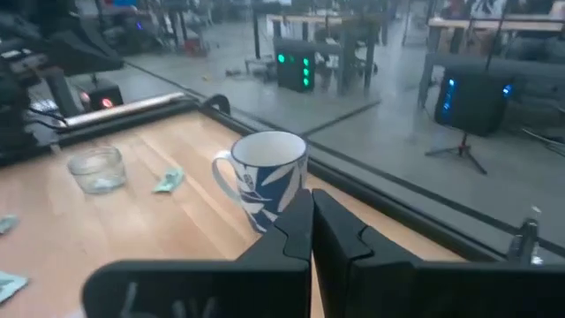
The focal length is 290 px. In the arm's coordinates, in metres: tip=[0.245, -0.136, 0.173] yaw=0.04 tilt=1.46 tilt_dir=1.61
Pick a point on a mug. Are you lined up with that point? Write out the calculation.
Mug: at (263, 180)
Where the gripper would land if lowered straight down: below the picture
Error right in the picture: about -0.034 m
Error up in the picture: about 0.164 m
Picture right, in the arm's axes = (cos(yaw), sin(yaw)) = (cos(0.04), sin(0.04)) = (0.999, 0.040)
Picture up, in the arm's axes = (-sin(yaw), cos(yaw)) = (-0.040, 0.999)
Move = error right * picture right + error up * picture up = -0.034 * (0.999, 0.040) + 0.164 * (-0.040, 0.999) = (-0.041, 0.162) m
Target = tip + move = (0.245, -0.136) + (-0.041, 0.162) = (0.204, 0.026) m
Length of the move = sqrt((-0.041)^2 + 0.162^2) = 0.167 m
Lined up (within 0.02 m)? 0.167 >= 0.02, so no
